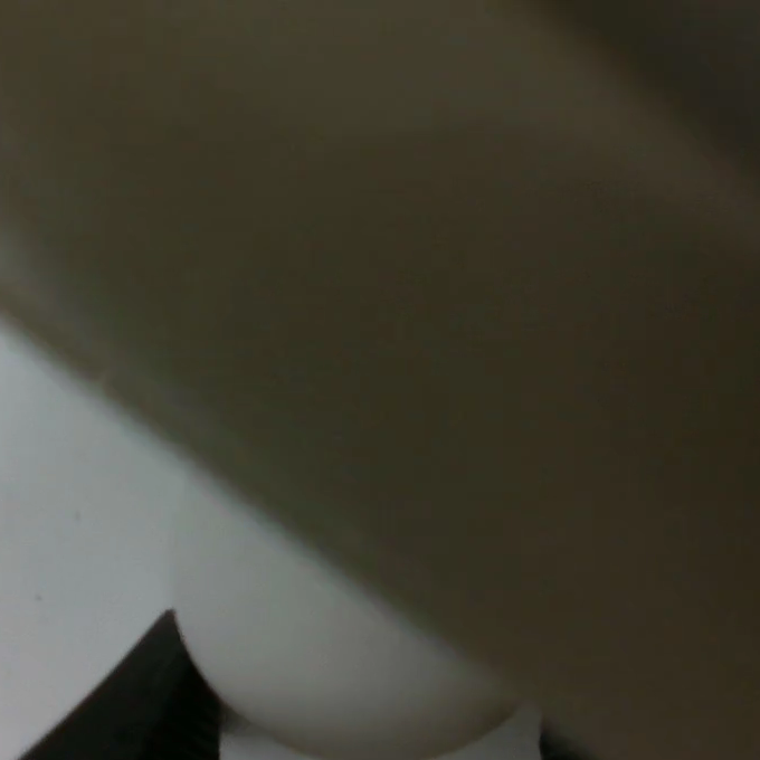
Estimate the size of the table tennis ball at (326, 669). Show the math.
True span ≈ 3.6 cm
Opposite edges: (172, 560), (444, 752)
Apparent span = sqrt((444 - 172)^2 + (752 - 560)^2) = 333 px
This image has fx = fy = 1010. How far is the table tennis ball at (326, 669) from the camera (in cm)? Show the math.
Depth = focal length * true span / apparent span = 1010 * 3.6 / 333 = 10.9 cm
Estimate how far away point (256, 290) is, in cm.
11.7
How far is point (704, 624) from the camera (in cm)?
11.9
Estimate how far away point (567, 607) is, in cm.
11.8
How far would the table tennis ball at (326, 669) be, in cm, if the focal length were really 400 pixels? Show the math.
Depth = focal length * true span / apparent span = 400 * 3.6 / 333 = 4.3 cm
